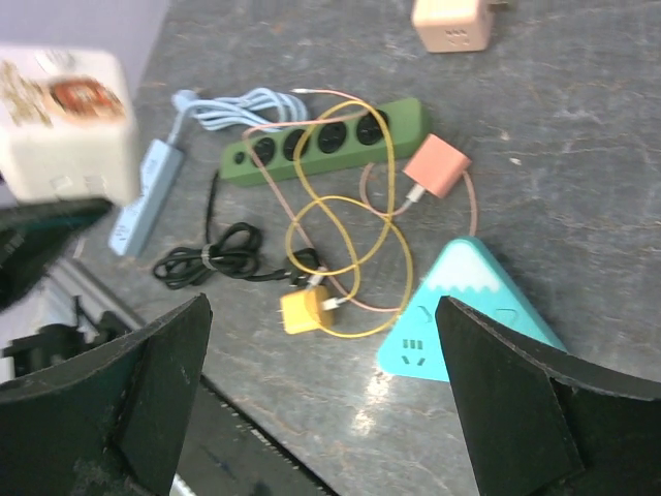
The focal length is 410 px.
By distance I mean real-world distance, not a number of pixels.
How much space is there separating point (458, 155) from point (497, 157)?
40 millimetres

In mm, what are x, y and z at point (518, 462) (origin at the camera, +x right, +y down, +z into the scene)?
(42, 47, 88)

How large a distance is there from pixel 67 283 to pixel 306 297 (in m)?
0.508

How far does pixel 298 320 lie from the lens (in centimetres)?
40.7

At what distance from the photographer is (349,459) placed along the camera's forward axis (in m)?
0.389

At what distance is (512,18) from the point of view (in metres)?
0.366

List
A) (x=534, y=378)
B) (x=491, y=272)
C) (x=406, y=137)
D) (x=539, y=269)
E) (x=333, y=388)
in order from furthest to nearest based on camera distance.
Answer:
(x=333, y=388) → (x=406, y=137) → (x=539, y=269) → (x=491, y=272) → (x=534, y=378)

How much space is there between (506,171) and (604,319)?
14.1 cm

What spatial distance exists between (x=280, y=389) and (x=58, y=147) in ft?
1.118

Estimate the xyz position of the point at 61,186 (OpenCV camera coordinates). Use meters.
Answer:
(-0.123, -0.029, 0.185)

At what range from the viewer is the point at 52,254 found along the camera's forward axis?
21.1cm

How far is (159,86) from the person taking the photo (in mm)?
631

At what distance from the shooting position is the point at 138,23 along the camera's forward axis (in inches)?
26.56

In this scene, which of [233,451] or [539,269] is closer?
[539,269]

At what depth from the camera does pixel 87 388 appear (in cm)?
7.3

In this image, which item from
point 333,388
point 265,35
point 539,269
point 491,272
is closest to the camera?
point 491,272

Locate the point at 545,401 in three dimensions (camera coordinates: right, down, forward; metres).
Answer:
(0.042, 0.029, 0.077)

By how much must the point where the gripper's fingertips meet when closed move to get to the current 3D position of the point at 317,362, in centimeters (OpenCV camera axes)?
(-1.0, 9.7, 27.3)

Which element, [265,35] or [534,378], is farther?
[265,35]

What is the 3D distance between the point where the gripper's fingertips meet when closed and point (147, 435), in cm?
7.1

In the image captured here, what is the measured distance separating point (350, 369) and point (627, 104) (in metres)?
0.327

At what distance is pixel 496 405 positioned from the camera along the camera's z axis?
9.9cm

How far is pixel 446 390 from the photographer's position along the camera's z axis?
35.3 centimetres

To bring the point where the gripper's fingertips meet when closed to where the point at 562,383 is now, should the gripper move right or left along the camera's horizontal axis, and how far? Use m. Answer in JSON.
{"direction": "right", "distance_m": 0.044}

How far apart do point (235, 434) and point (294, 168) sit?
1.010ft

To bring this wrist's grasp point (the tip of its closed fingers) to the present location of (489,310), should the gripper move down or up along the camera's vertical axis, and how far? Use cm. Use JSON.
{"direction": "down", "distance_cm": 2.6}

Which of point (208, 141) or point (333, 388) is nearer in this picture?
point (333, 388)
